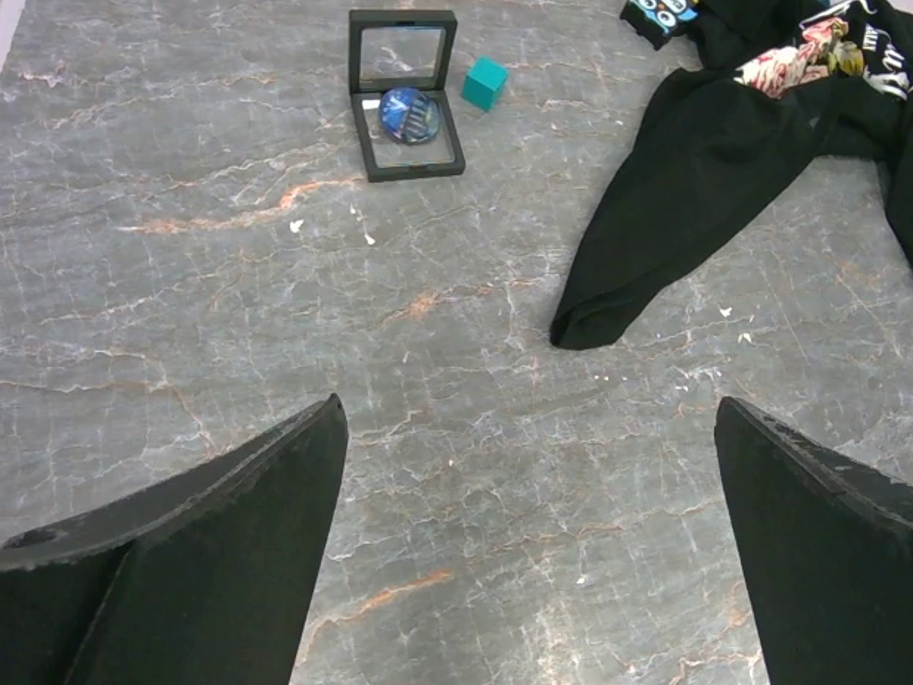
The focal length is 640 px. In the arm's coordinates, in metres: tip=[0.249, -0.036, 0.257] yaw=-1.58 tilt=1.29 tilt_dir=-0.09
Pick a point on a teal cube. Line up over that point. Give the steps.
Teal cube: at (488, 74)
Spot straight below the gripper: (418, 524)
Gap right in the picture ≈ 0.027 m
Gap up in the picture ≈ 0.319 m
Picture right, in the arm's axes = (cos(yaw), sin(yaw)) = (cos(-1.58), sin(-1.58)) = (-0.009, -1.000)
Picture up, in the arm's axes = (-sin(yaw), cos(yaw)) = (1.000, -0.009)
Move = gap right × picture right + gap up × picture up = 0.027 × (-0.009, -1.000) + 0.319 × (1.000, -0.009) = (0.319, -0.030) m
Goal = tip + move = (0.249, -0.036) + (0.319, -0.030) = (0.568, -0.066) m
Length of the move = √(0.319² + (-0.030)²) = 0.320 m
Lined up before moving (within 0.02 m)? 0.320 ≥ 0.02, so no
